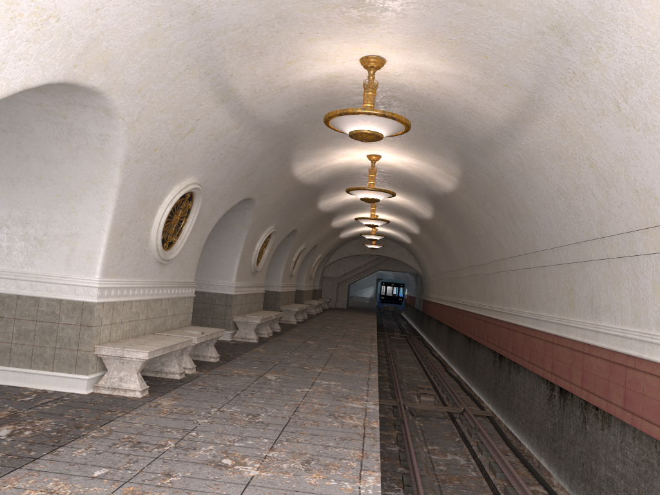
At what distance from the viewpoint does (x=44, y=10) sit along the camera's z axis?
12.3ft

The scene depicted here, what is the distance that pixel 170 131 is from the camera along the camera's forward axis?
632 cm

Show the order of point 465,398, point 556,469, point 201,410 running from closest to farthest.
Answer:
1. point 201,410
2. point 556,469
3. point 465,398

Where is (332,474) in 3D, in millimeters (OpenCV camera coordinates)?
(22, 1690, 4250)

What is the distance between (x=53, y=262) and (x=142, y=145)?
1.63 meters

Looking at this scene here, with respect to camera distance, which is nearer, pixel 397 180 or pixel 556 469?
pixel 556 469

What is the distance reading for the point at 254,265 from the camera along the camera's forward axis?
529 inches

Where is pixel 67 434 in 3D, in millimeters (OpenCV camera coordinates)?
(-2131, 1514, 4638)

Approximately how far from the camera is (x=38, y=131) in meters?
5.66

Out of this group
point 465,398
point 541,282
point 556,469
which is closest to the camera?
point 556,469

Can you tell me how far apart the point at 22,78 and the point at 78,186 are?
7.19 feet

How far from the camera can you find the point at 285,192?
12258mm

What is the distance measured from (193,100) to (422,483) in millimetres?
5273

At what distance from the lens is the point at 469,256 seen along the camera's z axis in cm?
1471

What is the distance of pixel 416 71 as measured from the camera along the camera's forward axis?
6.71 metres

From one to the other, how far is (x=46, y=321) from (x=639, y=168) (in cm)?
608

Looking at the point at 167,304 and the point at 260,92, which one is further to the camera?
the point at 167,304

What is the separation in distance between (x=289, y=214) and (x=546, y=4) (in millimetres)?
10378

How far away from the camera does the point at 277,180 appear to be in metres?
11.0

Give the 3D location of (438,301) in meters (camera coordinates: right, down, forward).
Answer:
(4.43, 2.19, 23.29)

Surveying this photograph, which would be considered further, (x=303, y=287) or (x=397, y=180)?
(x=303, y=287)

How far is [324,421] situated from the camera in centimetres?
586

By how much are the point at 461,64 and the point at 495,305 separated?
24.2ft
